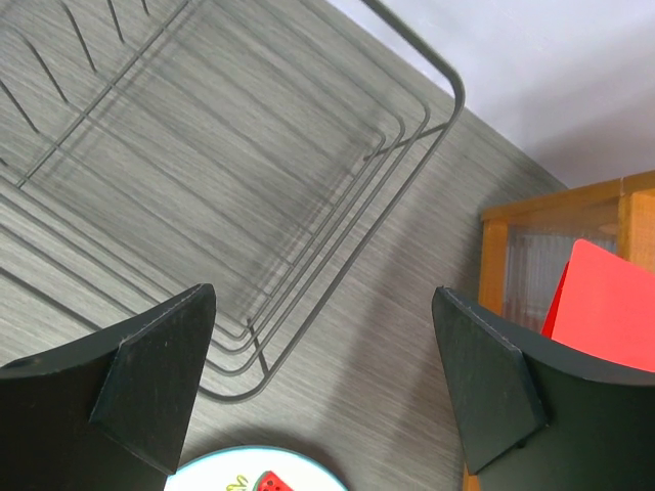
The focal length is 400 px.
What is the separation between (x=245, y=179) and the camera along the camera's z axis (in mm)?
338

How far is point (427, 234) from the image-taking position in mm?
373

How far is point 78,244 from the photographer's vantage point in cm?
30.6

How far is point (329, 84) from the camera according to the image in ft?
1.176

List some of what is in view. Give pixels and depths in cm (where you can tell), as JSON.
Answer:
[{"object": "table", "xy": [399, 339], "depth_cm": 36.2}, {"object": "black wire dish rack", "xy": [450, 98]}]

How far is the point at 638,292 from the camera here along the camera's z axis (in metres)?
0.224

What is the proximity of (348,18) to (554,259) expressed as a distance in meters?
0.305

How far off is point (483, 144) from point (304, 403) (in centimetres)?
29.5

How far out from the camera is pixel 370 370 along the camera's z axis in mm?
355

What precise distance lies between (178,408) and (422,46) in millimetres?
332

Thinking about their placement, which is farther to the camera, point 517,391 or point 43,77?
point 43,77

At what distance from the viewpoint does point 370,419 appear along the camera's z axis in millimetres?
353

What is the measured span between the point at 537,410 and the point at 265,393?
290 mm

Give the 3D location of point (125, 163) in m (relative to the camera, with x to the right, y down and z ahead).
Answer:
(-0.162, -0.065, 0.316)

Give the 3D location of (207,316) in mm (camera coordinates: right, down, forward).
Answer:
(-43, 25, 140)

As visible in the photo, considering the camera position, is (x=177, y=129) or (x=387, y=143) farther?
(x=387, y=143)

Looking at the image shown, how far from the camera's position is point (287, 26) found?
1.145 ft

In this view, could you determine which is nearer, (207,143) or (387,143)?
(207,143)
